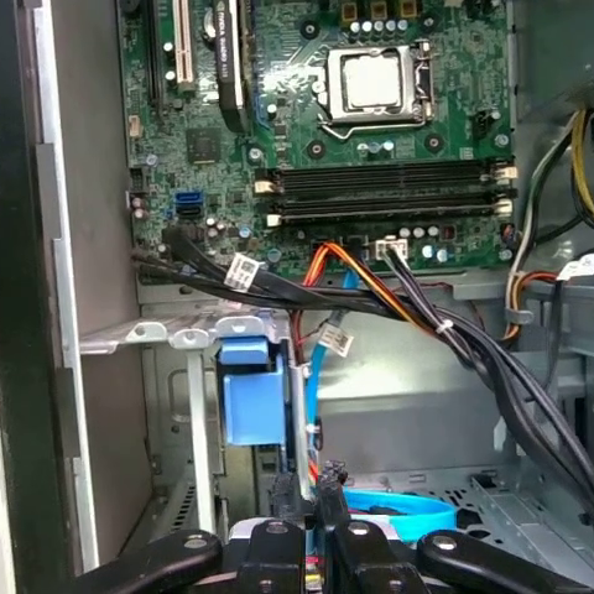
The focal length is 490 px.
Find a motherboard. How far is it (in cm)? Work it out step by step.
Position in the image: (293, 126)
Edge pixels: (128, 138), (511, 138)
Span in pixels = 511 - 128 = 383 px
True span ≈ 24.3 cm
Depth = focal length × true span / span in pixels = 490 × 24.3 / 383 = 31.1 cm
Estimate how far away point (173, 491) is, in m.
0.317
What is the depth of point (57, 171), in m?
0.162
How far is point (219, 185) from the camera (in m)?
0.311
